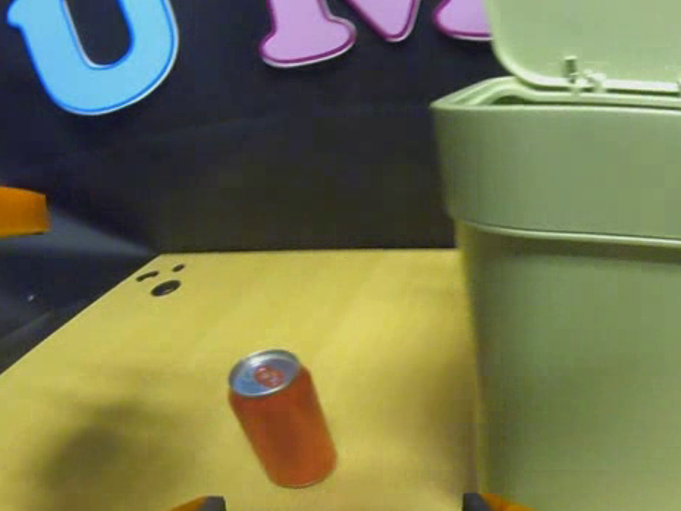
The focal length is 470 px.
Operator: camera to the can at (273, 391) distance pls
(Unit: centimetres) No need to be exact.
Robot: 30
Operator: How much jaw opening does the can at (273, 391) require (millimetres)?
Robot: 57
